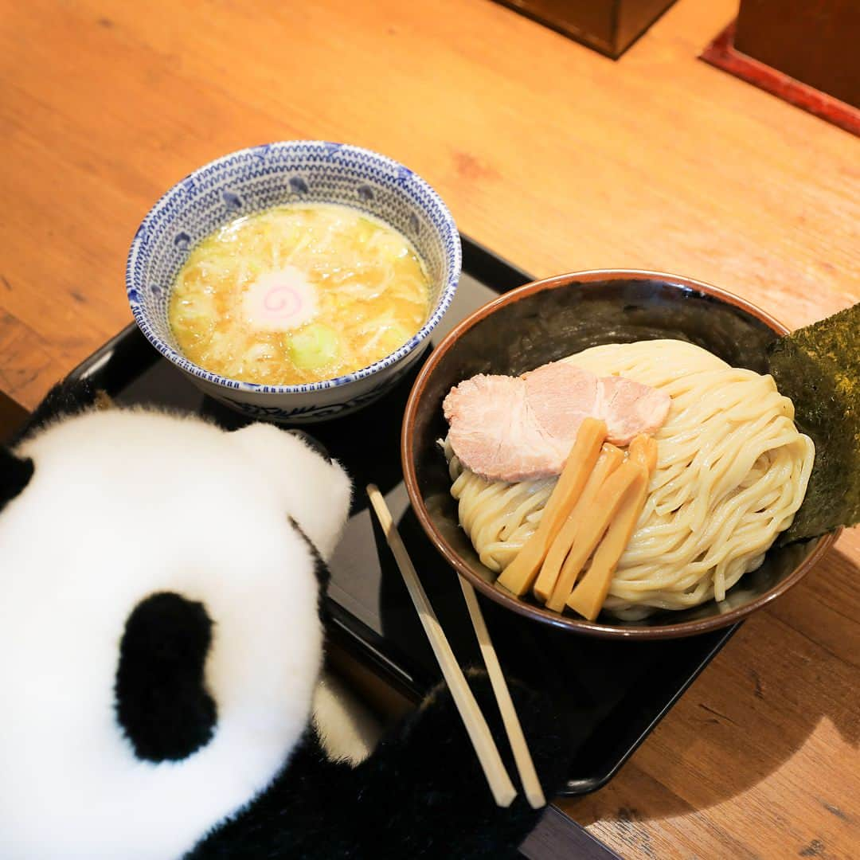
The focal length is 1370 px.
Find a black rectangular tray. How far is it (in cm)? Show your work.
Location: (381, 592)
Endpoints: (128, 330), (644, 737)
Span in the image = √((644 - 128)² + (737 - 330)²) = 657 px
Actual span ≈ 32.6 cm
Depth = focal length · actual span / span in the image = 1370 · 32.6 / 657 = 68.0 cm
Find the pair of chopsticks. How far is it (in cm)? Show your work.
Location: (460, 680)
Endpoints: (373, 484), (535, 807)
Span in the image = √((535 - 373)² + (807 - 484)²) = 361 px
Actual span ≈ 16.4 cm
Depth = focal length · actual span / span in the image = 1370 · 16.4 / 361 = 62.2 cm
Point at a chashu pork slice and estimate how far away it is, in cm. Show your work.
Location: (543, 418)
Endpoints: (448, 433), (668, 397)
Span in the image = √((668 - 448)² + (433 - 397)²) = 223 px
Actual span ≈ 10.8 cm
Depth = focal length · actual span / span in the image = 1370 · 10.8 / 223 = 66.3 cm
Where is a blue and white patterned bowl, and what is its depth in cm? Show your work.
Location: (265, 192)
Endpoints: (126, 279), (459, 236)
Span in the image = √((459 - 126)² + (279 - 236)²) = 336 px
Actual span ≈ 18.2 cm
Depth = focal length · actual span / span in the image = 1370 · 18.2 / 336 = 74.2 cm
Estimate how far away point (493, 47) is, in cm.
95.7
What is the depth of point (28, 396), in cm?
80.0
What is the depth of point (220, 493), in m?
0.57
